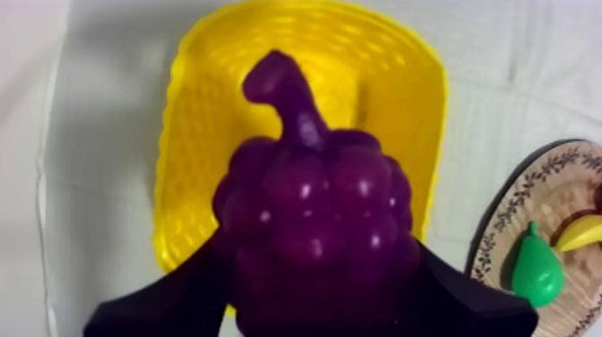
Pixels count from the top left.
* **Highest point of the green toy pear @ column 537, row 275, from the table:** 6.4 centimeters
